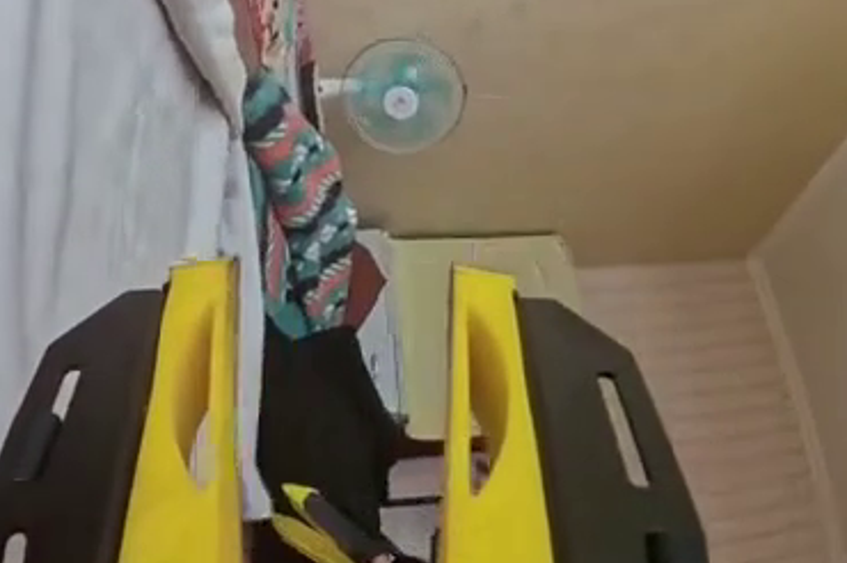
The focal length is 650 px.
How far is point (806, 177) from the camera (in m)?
3.178
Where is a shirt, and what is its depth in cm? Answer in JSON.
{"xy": [46, 124], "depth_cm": 32.0}
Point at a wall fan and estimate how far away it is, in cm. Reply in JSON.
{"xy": [397, 94], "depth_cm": 209.8}
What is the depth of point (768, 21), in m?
2.232
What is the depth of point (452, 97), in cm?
207.6
